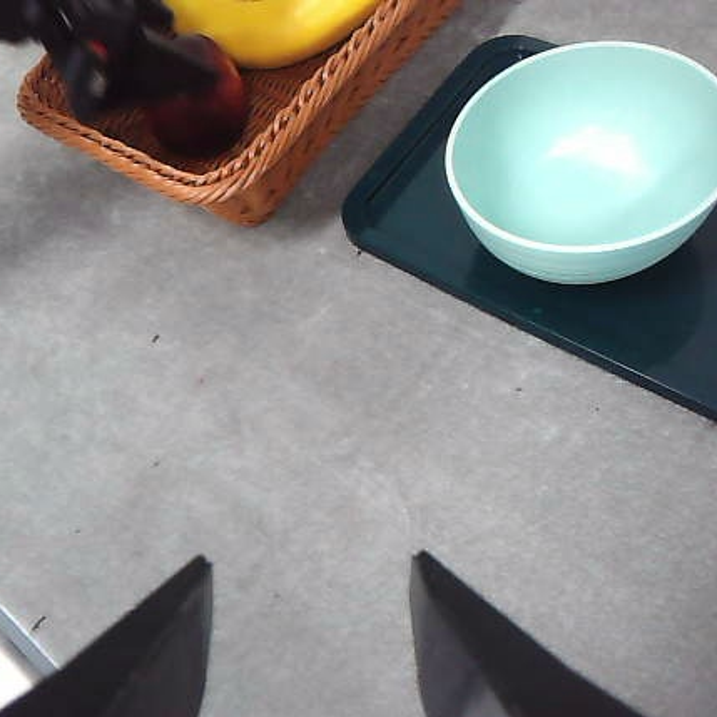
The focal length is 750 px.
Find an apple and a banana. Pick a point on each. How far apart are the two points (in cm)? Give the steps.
Apple: pixel (203, 121), depth ~ 42.9 cm
Banana: pixel (266, 34), depth ~ 44.8 cm
Difference in the image plane ~ 6.8 cm
Depth difference = 44.8 - 42.9 = 1.9 cm
Straight-line distance = sqrt(difference in the image plane**2 + depth difference**2) = sqrt(6.8**2 + 1.9**2) = 7.1 cm
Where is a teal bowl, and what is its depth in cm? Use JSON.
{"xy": [592, 154], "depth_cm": 37.7}
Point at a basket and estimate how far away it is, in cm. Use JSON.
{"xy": [303, 104], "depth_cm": 38.1}
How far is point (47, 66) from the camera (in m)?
0.46
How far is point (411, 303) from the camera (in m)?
0.38
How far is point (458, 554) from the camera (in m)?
0.32
